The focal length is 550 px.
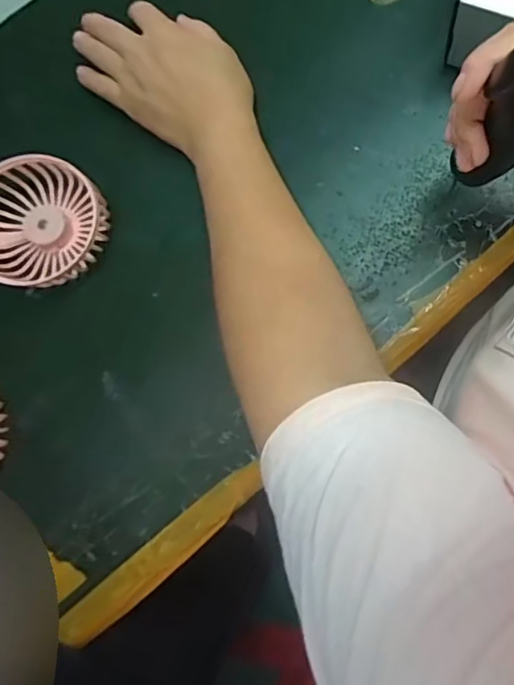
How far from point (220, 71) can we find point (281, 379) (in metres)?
0.227

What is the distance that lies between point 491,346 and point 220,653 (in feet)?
1.617

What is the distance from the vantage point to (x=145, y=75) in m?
0.390

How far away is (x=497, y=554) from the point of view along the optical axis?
0.197 m

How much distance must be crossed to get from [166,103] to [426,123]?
0.610ft

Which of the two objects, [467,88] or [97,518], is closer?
[467,88]

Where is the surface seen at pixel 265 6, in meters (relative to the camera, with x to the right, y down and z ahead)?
(0.014, -0.383, 0.589)

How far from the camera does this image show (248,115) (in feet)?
1.231

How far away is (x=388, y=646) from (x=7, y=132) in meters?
0.419

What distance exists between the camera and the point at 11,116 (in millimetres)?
440

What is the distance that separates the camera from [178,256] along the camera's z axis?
1.387 ft

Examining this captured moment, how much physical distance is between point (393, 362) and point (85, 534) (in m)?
0.234

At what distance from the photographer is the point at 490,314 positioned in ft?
1.474

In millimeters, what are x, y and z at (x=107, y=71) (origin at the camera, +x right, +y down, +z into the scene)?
(-100, -200, 412)

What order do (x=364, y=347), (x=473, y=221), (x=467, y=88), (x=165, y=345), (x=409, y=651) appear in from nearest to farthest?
(x=409, y=651) < (x=467, y=88) < (x=364, y=347) < (x=473, y=221) < (x=165, y=345)

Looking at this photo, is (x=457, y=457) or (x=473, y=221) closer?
(x=457, y=457)

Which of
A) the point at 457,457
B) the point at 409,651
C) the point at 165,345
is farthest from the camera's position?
the point at 165,345

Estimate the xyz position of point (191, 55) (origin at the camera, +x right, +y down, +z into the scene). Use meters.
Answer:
(-0.041, -0.202, 0.377)

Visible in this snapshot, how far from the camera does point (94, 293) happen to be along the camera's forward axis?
42.9 centimetres

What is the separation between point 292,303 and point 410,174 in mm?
161

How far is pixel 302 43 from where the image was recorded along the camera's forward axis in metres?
0.609

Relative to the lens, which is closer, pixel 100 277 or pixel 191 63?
pixel 191 63

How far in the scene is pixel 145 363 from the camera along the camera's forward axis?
0.423m
